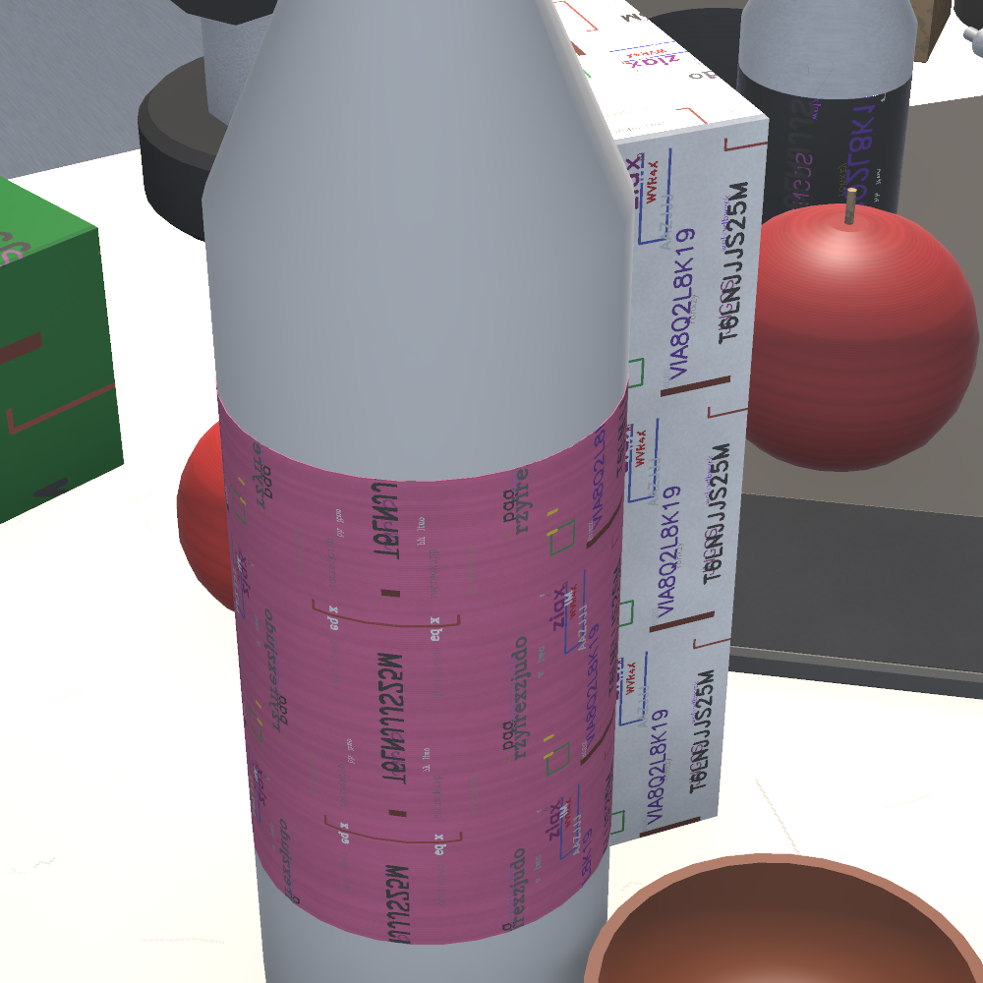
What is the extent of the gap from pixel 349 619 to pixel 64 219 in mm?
258

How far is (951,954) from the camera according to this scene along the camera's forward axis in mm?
463

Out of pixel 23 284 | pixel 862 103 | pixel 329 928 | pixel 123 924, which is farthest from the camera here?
pixel 862 103

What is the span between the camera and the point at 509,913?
17.27 inches

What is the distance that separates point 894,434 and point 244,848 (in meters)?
0.220

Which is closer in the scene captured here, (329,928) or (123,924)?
(329,928)

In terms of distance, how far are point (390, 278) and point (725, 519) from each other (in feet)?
0.474

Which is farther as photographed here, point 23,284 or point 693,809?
point 23,284

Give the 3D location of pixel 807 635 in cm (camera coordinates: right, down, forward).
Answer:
(8.1, 3.7, 57.0)

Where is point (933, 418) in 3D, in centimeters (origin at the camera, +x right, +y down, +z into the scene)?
(12.4, -2.1, 62.0)

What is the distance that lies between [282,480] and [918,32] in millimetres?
587

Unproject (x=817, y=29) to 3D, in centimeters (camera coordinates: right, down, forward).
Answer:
(9.6, -13.5, 64.9)

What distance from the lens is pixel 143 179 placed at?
2.689ft

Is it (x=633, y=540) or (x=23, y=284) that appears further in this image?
(x=23, y=284)

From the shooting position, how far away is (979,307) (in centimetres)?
73.2

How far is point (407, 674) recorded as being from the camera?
0.401m

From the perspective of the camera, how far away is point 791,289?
608mm

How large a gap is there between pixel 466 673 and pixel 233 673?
0.605 feet

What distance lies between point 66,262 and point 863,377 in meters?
0.221

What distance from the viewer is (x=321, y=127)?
0.356 meters

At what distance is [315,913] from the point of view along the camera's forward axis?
444mm

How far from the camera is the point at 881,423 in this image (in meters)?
0.611

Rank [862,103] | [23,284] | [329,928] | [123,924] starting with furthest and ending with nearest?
[862,103] → [23,284] → [123,924] → [329,928]
